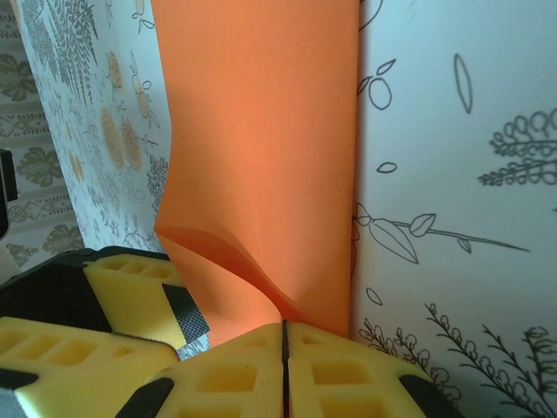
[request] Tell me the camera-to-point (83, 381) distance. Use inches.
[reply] 3.5 in
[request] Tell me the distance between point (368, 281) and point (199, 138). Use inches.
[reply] 2.7 in
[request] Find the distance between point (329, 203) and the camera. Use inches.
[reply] 3.0 in
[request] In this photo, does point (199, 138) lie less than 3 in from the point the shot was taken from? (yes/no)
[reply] no
